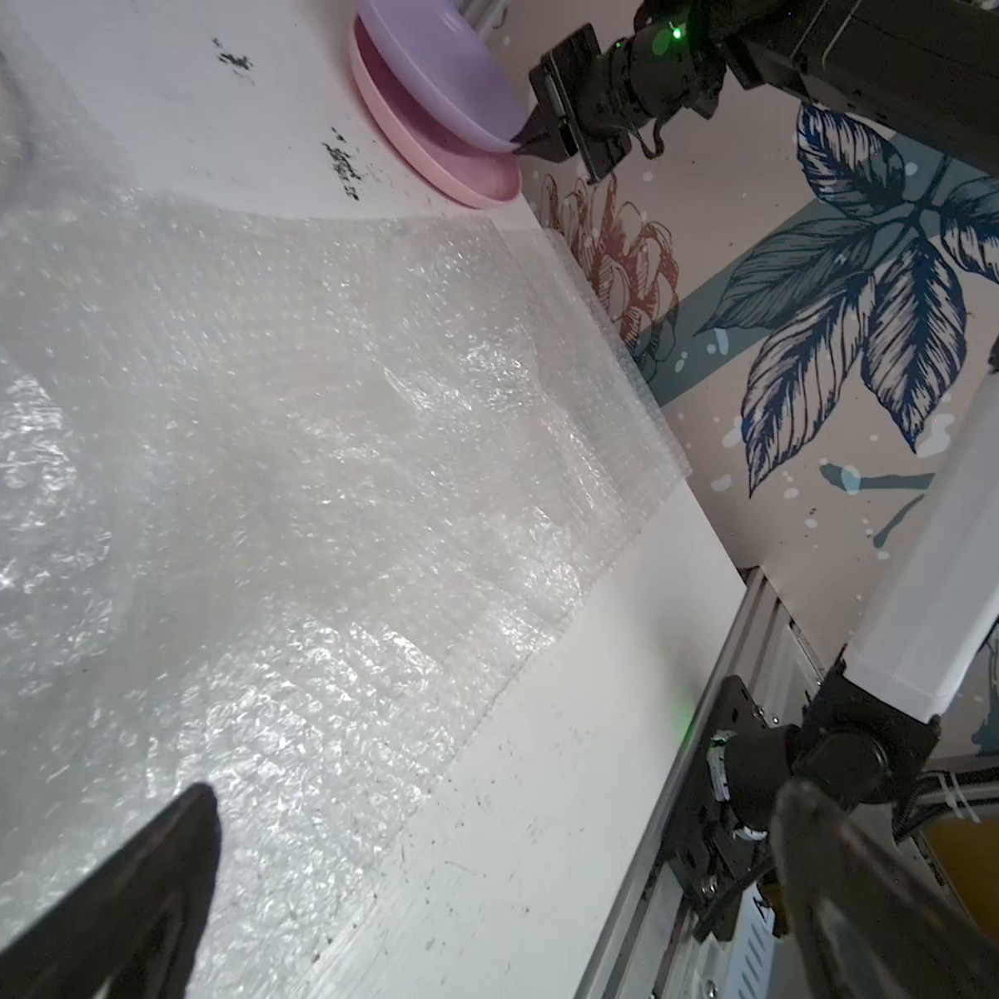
- sideways offset the bubble wrap sheet at (167, 494) vs gripper
- 13.9 centimetres to the left
- tcp to the bubble wrap sheet at (167, 494) along the approach axis, how far
- Approximately 15.0 centimetres
